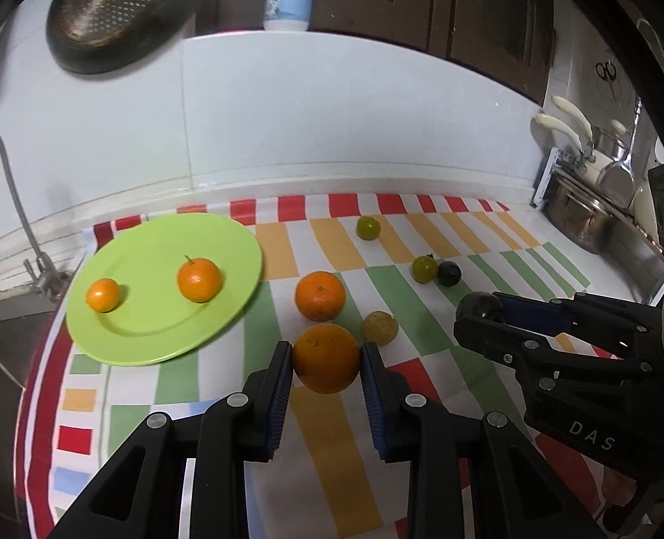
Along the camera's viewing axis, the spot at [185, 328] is 191 millimeters out.
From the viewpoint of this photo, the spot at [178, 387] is 163 millimeters away.
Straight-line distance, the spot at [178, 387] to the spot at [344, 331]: 139 millimeters.
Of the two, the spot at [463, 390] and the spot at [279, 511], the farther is the spot at [463, 390].
